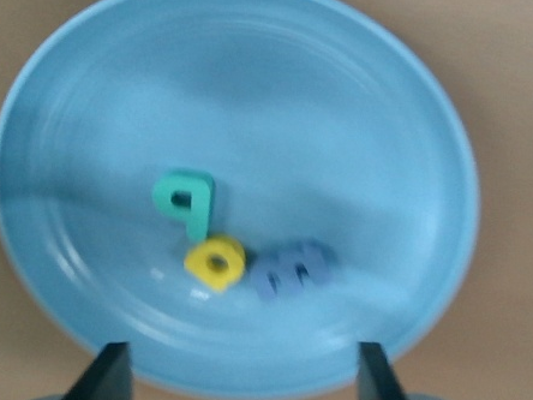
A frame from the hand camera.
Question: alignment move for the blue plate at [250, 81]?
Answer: Right by 0.0 inches, up by 4.0 inches

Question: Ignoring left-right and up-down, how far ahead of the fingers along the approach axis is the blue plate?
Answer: 1.2 inches

